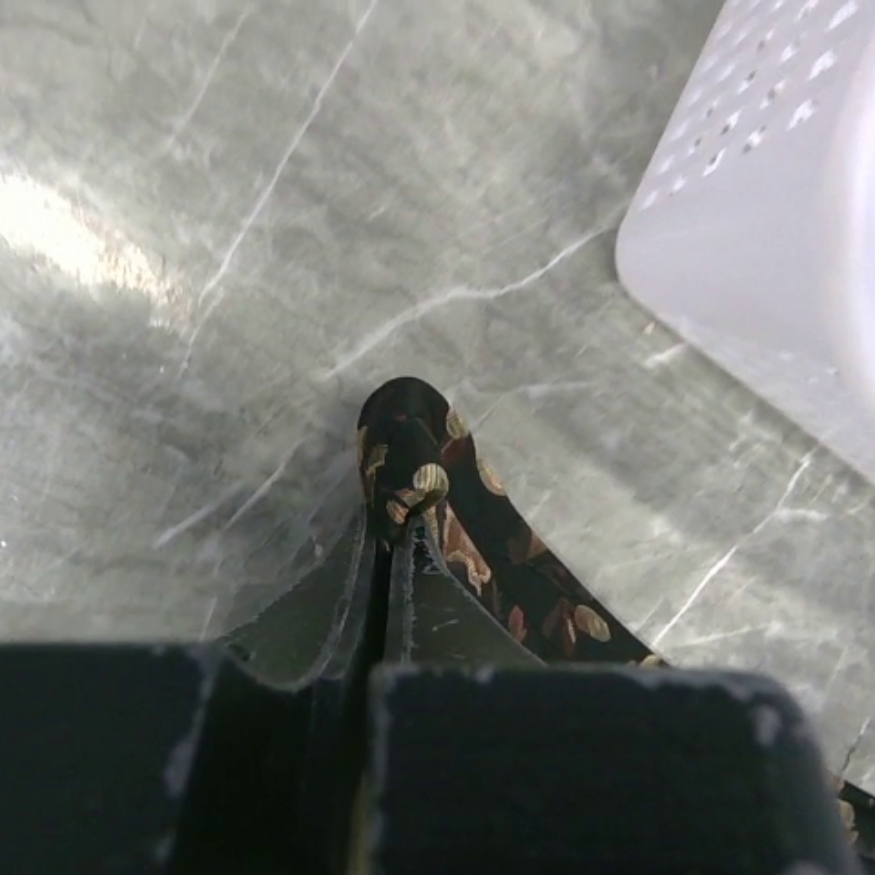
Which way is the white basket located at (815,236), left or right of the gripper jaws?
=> right
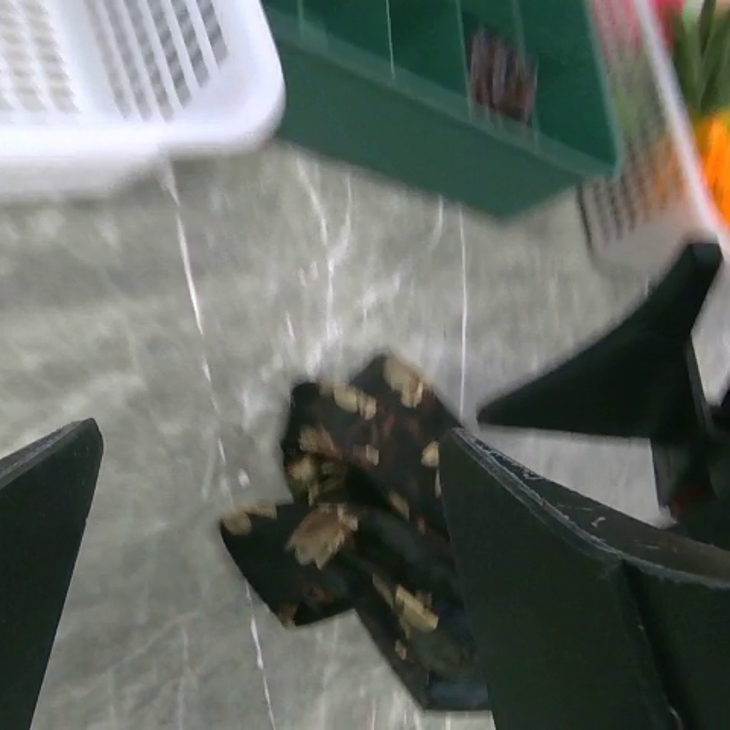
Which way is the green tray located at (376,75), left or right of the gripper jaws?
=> right
